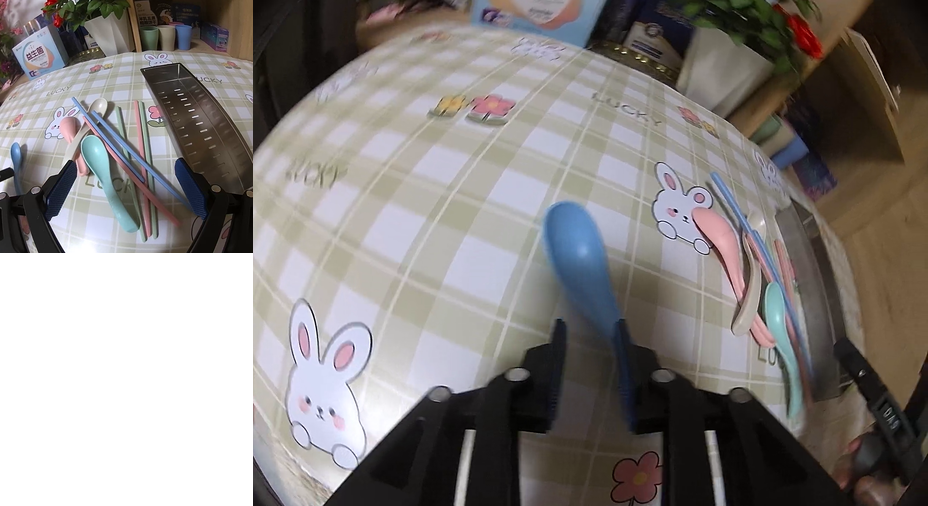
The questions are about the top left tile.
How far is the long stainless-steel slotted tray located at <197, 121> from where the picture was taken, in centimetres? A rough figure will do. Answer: 21 centimetres or so.
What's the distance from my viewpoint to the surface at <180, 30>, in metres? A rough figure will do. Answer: About 0.39 metres.
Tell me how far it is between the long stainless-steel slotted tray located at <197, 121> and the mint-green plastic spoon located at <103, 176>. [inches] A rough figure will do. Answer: About 7 inches.
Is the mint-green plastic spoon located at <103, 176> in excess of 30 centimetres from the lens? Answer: No.
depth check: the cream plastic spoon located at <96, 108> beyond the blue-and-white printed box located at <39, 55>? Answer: No.
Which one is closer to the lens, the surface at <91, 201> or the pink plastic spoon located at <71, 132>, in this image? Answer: The surface at <91, 201>, it seems.
